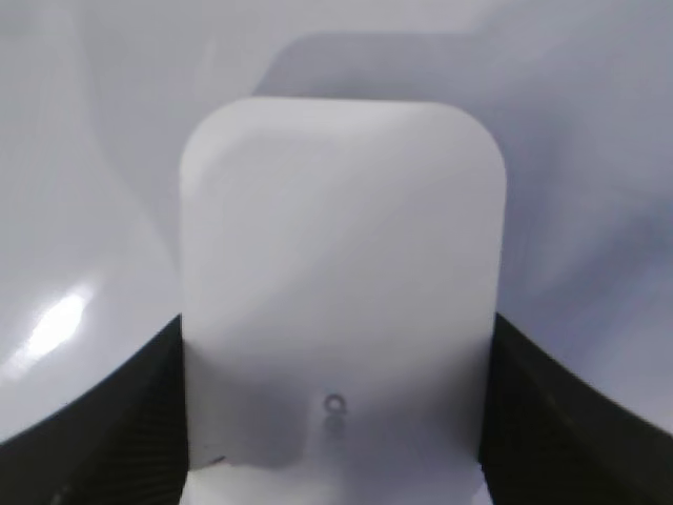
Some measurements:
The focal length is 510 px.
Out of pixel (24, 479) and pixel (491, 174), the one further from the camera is pixel (491, 174).
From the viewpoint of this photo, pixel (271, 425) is 10 centimetres away.
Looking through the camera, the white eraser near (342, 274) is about 10 centimetres away.
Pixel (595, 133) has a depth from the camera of 13 centimetres.
